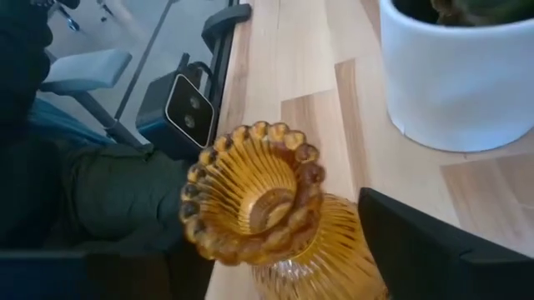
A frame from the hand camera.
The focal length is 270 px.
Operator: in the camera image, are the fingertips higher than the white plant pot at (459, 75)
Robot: nope
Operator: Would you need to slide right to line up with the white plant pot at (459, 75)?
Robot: yep
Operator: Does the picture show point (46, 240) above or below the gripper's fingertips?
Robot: below
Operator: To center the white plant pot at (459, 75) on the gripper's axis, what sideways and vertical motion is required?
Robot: right: 6.0 cm; up: 4.7 cm
